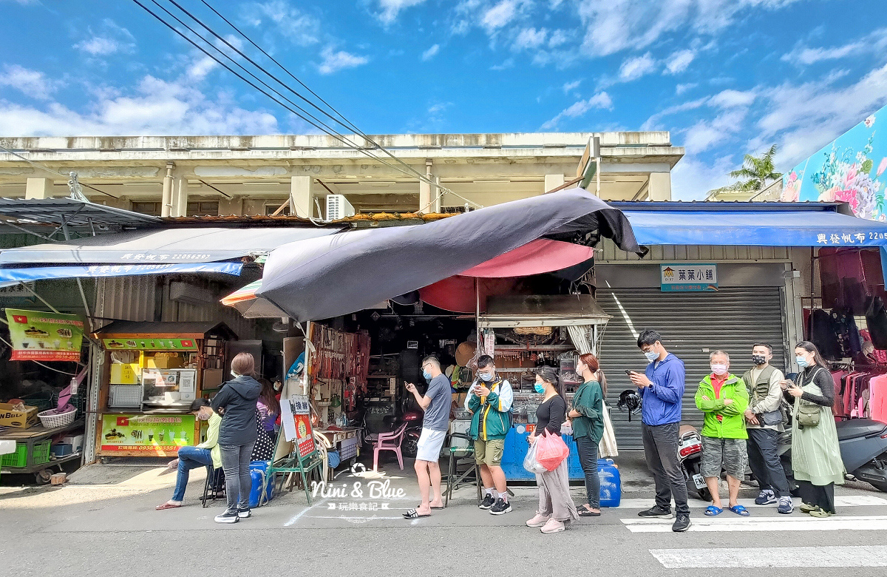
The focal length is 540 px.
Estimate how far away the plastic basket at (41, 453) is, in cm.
730.5
